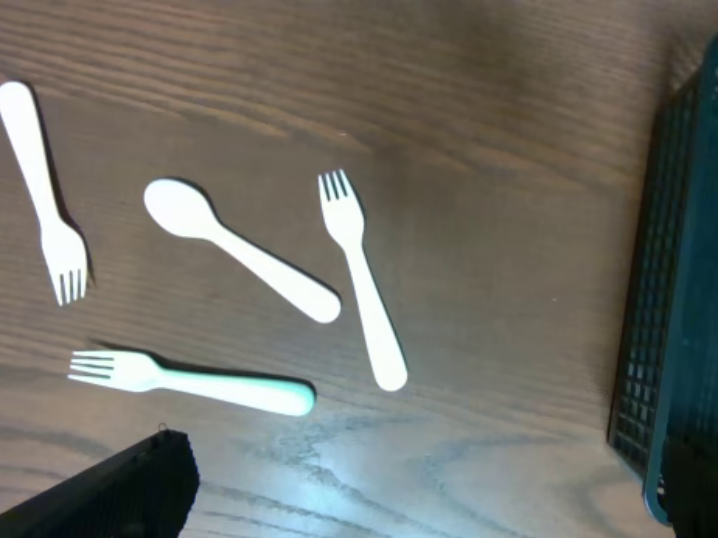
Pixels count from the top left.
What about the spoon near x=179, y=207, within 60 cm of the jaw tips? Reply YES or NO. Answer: YES.
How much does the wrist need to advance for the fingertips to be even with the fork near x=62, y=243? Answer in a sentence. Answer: To be level with the fork near x=62, y=243, the gripper must still advance 24.9 cm.
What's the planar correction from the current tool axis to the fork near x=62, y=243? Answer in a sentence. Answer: To center the fork near x=62, y=243 on the tool axis, the gripper moves 24.8 cm to the left and 5.7 cm down.
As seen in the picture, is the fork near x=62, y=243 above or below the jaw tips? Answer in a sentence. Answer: In the picture, the fork near x=62, y=243 is above the jaw tips.
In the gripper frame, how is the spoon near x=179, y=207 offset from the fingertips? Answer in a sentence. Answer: The hand-frame displacement from the fingertips to the spoon near x=179, y=207 is 17.0 cm to the left, 3.7 cm down and 26.7 cm forward.
